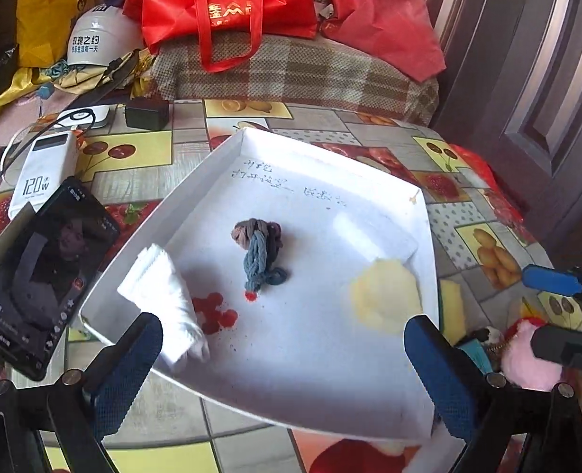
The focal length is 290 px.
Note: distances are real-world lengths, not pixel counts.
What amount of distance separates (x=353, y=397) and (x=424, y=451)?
84 mm

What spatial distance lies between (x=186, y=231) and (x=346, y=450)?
0.776 ft

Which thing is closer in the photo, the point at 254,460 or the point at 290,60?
the point at 254,460

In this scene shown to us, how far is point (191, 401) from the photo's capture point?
170 millimetres

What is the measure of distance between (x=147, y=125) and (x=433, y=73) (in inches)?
25.70

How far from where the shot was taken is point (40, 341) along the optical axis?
0.141 metres

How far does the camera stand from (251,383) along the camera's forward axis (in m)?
0.190

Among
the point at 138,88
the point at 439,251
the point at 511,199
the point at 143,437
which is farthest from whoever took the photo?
the point at 511,199

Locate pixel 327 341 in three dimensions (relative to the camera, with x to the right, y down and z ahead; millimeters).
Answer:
(30, 85, 224)

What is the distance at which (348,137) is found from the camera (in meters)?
0.504

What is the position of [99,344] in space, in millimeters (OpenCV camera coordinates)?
(-146, 82, 177)

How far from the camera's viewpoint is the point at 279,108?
1.686 feet

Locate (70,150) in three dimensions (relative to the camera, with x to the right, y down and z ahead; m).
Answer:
(-0.267, -0.106, 0.271)

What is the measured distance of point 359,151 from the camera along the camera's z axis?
0.472m

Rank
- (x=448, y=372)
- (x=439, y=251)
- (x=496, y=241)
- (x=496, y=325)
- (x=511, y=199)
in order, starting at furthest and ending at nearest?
1. (x=511, y=199)
2. (x=496, y=241)
3. (x=439, y=251)
4. (x=496, y=325)
5. (x=448, y=372)

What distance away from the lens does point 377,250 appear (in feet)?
0.956

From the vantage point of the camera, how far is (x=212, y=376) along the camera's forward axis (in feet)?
0.608

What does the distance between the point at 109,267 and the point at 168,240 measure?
3.20 inches

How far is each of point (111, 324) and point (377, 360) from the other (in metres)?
0.210

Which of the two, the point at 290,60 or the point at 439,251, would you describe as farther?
the point at 290,60

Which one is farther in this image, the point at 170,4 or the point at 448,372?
the point at 170,4

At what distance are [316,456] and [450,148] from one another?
67.0 centimetres

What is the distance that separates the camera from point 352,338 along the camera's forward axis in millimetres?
231
